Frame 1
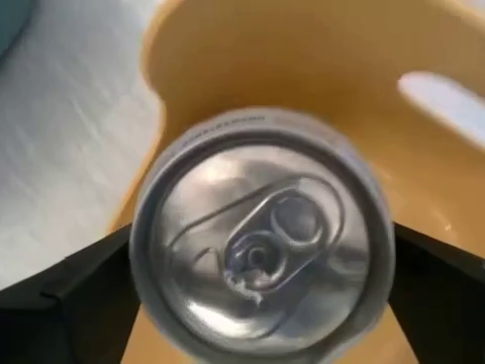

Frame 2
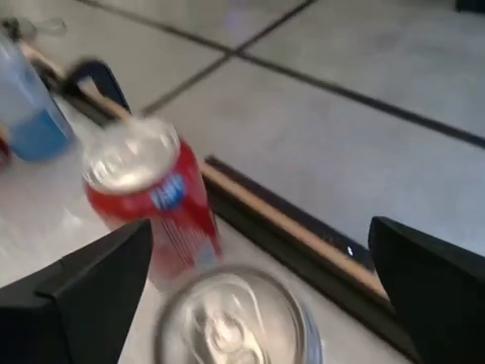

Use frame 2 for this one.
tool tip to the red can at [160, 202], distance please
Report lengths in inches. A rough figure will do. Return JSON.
{"estimate_in": 3}
